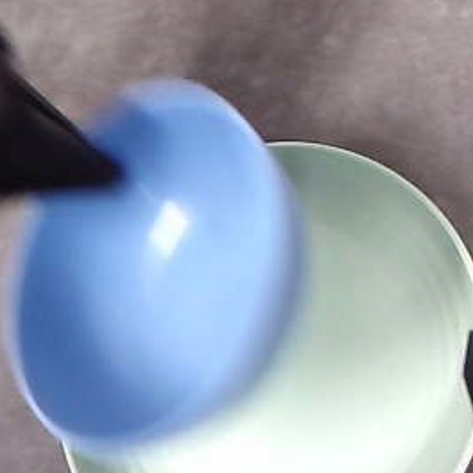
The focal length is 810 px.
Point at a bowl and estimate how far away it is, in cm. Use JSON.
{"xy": [154, 260], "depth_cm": 34.1}
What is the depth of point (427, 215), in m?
0.361
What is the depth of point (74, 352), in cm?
33.0
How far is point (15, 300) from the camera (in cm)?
33.8
